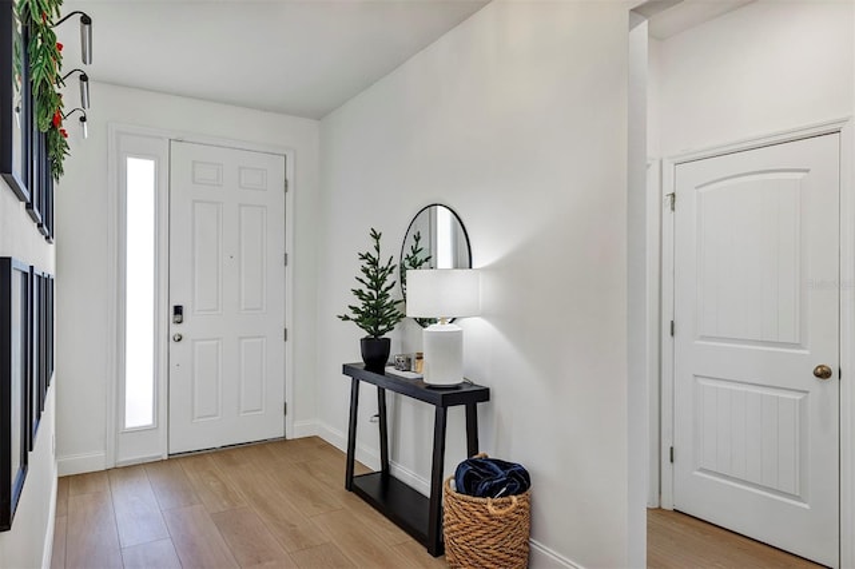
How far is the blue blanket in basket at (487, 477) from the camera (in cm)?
245.5
